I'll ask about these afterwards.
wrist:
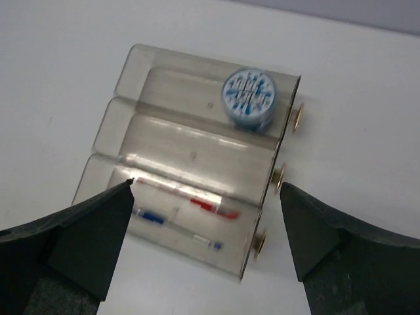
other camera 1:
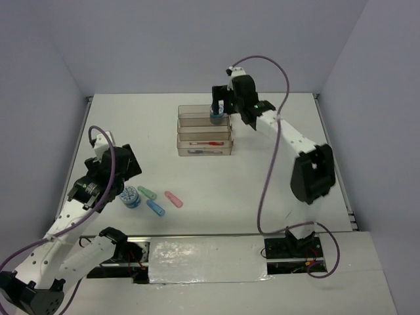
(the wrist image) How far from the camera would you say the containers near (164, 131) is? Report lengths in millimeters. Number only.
374
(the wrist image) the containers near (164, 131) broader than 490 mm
no
